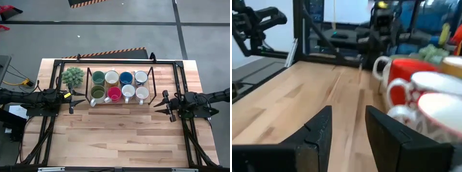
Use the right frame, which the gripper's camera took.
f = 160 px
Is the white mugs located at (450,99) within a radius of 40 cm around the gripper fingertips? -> yes
